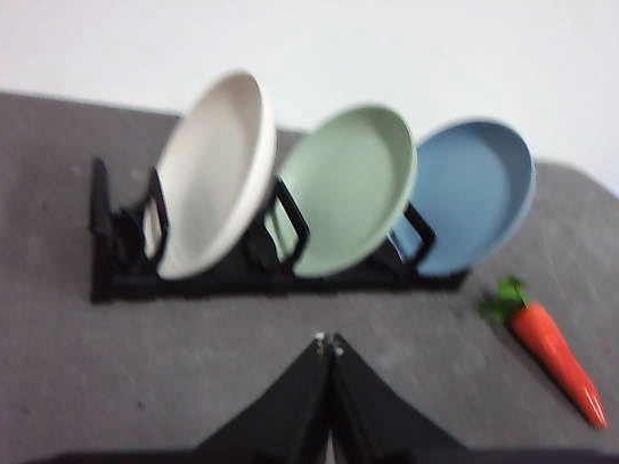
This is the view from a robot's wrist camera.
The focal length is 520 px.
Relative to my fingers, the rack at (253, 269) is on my left.
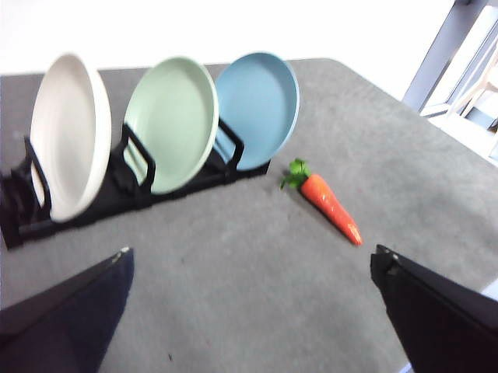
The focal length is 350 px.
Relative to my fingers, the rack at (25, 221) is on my left.
